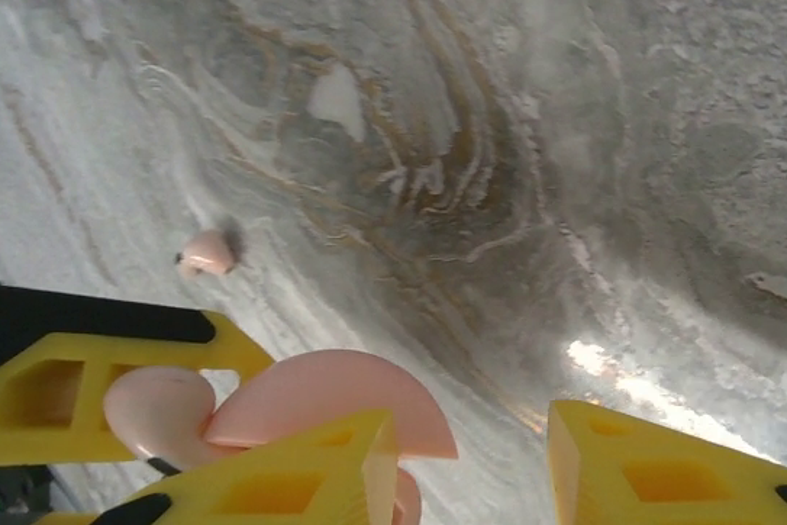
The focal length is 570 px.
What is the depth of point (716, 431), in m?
0.12
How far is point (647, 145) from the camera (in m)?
0.11
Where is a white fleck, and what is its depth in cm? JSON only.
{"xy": [335, 99], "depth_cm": 15.4}
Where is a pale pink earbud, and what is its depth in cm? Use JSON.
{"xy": [209, 254], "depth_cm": 18.7}
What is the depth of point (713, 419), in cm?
11.5
